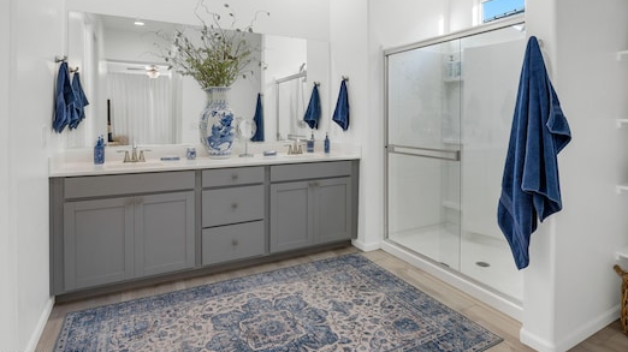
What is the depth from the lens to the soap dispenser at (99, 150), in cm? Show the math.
Edge pixels: (99, 135), (99, 165)
Physical span across the line of sight ≈ 21.1 cm
Span in pixels = 165 - 135 = 30 px
Focal length ≈ 390 px
Distance = focal length * physical span / span in pixels = 390 * 21.1 / 30 = 274.3 cm
